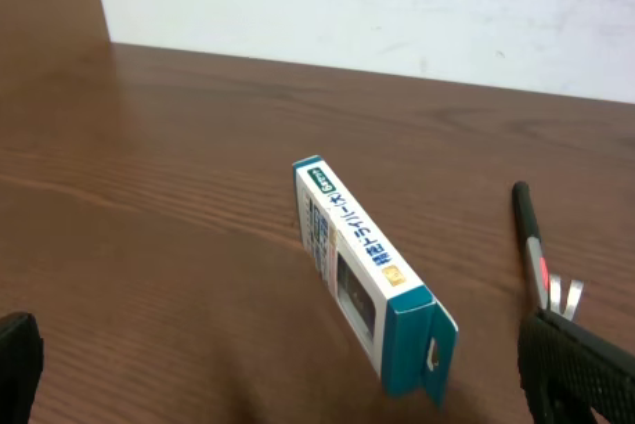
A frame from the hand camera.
| remaining gripper advance to the box seen at x=401, y=324 | 8.6 centimeters |
| required lateral move for the box seen at x=401, y=324 | right |
